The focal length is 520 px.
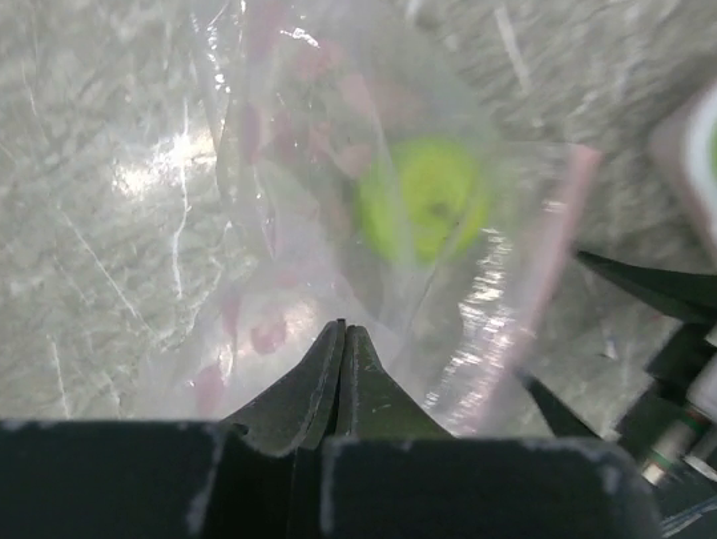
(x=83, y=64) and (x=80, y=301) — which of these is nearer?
(x=83, y=64)

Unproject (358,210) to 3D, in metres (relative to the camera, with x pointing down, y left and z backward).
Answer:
(-0.040, 0.000, -0.362)

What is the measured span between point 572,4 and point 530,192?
12.7cm

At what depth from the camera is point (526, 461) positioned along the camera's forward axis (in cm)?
3.2

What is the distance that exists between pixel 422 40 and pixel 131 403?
32.7cm

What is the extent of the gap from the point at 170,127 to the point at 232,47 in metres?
0.064

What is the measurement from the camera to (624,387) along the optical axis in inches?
16.67

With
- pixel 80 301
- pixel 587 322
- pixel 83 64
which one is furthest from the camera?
pixel 587 322

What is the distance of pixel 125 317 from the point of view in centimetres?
36.6

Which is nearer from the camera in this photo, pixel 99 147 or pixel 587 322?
pixel 99 147

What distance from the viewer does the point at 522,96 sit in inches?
14.02

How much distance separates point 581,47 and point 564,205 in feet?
0.355

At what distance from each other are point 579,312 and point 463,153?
15.7 cm

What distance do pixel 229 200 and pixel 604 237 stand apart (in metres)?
0.276

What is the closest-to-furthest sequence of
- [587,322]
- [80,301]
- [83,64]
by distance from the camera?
[83,64] → [80,301] → [587,322]

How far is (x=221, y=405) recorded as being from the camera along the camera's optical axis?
0.390 metres

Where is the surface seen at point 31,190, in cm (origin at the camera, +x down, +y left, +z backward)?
(-5.1, 21.2, -33.9)

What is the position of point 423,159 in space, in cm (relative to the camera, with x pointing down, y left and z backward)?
(-7.6, -4.5, -35.7)

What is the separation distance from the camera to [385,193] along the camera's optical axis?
0.360 metres

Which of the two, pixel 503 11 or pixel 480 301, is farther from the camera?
pixel 480 301

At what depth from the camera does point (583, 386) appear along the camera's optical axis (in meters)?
0.419

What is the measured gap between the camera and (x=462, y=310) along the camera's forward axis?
1.267 feet

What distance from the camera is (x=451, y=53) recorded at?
34.5 cm
